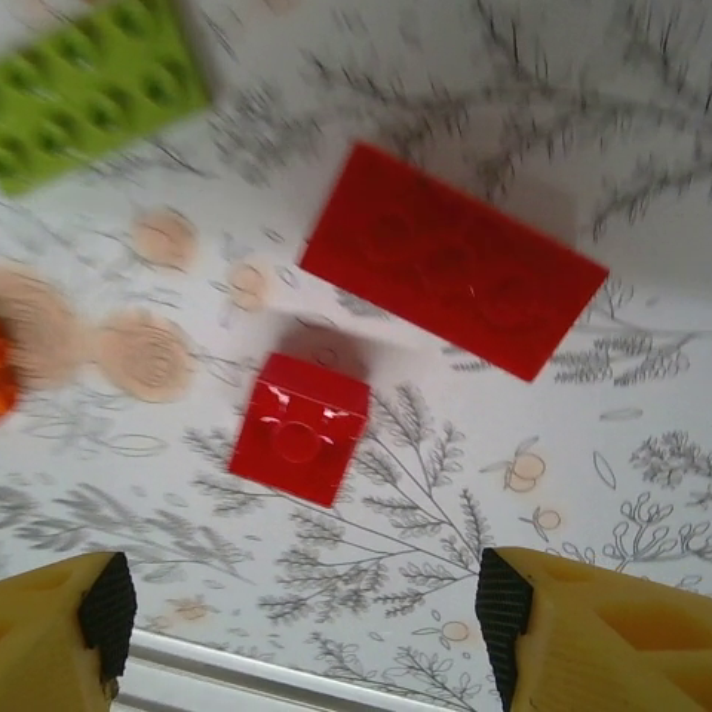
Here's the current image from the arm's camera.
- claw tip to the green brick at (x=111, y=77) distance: 4.8 inches.
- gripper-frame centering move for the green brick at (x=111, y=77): 1.8 inches to the left, 2.9 inches up.
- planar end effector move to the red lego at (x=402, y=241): 0.9 inches to the right, 1.6 inches up.
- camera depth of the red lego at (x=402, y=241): 5.2 inches.
